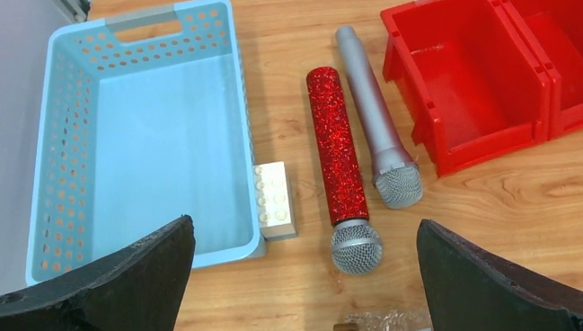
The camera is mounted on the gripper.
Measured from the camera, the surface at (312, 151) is 447mm away.
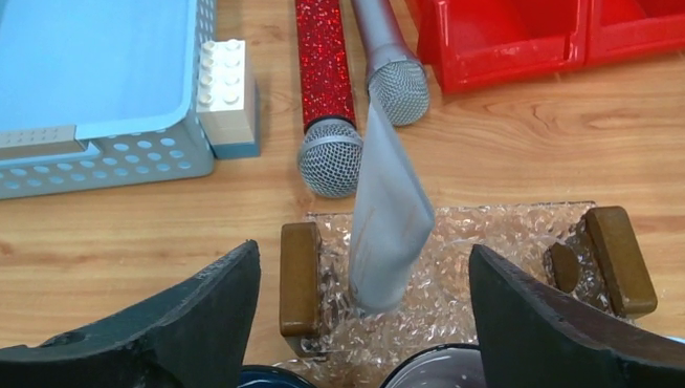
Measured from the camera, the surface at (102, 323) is 87mm away.
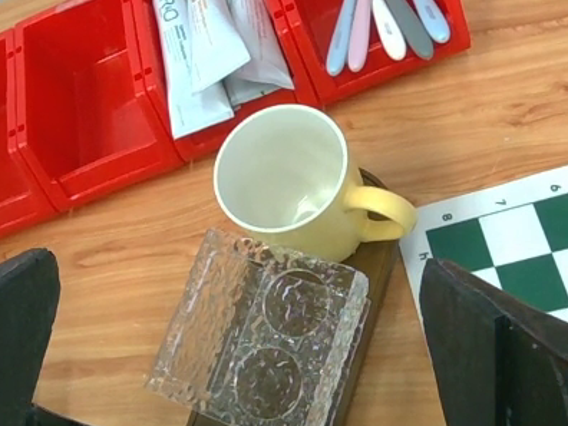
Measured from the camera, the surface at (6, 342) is 118mm away.
